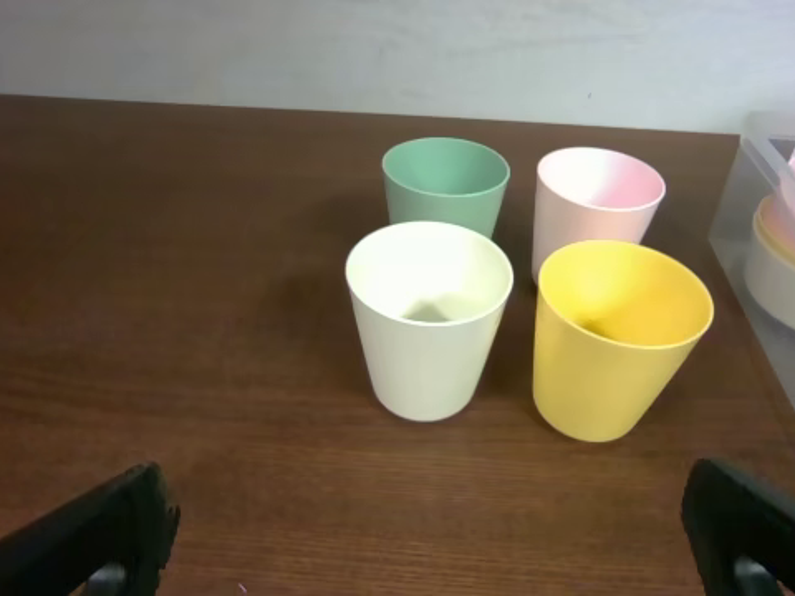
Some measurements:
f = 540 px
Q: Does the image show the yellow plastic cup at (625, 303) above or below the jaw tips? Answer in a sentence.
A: The yellow plastic cup at (625, 303) appears above the jaw tips in the image.
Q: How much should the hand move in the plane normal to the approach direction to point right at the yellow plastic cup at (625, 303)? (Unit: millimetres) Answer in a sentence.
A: The sideways and vertical offset from the gripper's axis to the yellow plastic cup at (625, 303) is 102 millimetres right and 56 millimetres down.
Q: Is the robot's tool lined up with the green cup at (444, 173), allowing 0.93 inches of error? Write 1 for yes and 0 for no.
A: 1
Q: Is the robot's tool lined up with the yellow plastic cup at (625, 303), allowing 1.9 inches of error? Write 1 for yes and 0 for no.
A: 0
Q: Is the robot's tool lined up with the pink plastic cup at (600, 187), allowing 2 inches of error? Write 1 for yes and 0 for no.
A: 0
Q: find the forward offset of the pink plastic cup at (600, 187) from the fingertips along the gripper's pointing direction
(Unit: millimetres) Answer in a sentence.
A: To be level with the pink plastic cup at (600, 187), the gripper must still advance 286 millimetres.
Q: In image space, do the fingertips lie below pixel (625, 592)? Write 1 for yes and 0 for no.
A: 0.
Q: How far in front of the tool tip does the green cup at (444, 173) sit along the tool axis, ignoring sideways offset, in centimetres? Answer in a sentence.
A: In the gripper's forward direction, the gap from the tips to the green cup at (444, 173) measures 29.6 centimetres.
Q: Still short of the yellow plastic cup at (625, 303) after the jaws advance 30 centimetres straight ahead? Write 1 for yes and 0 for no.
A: 0
